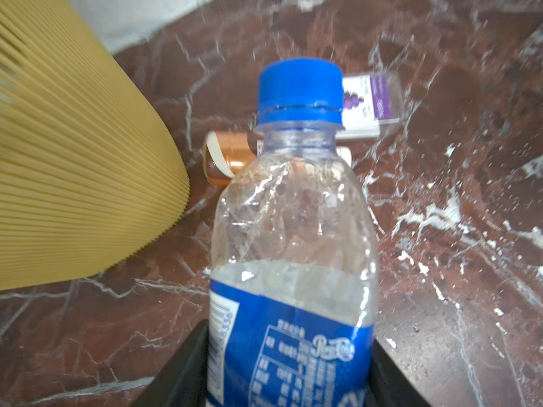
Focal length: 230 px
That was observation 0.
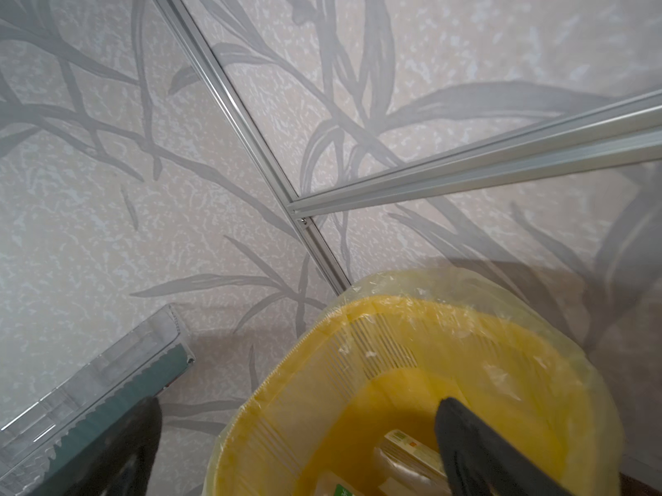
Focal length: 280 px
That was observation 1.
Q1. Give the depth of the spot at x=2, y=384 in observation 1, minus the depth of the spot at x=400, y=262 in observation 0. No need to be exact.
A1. 10 centimetres

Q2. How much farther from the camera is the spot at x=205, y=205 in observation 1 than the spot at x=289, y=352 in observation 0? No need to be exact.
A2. 44 centimetres

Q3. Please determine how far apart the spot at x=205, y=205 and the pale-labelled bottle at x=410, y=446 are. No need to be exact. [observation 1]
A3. 48 centimetres

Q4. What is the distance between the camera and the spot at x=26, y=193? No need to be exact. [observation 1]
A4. 36 centimetres

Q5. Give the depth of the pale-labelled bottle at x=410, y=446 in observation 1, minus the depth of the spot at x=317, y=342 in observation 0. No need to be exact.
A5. 28 centimetres

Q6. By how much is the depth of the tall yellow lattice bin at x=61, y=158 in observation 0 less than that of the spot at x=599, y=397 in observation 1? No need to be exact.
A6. 3 centimetres

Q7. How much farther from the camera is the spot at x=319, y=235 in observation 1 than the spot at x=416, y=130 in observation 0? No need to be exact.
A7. 32 centimetres

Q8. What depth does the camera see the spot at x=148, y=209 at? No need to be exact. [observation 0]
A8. 23 centimetres

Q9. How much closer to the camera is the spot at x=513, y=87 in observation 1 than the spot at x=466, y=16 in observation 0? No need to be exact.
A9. 7 centimetres

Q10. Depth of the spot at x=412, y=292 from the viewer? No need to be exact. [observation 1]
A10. 30 centimetres

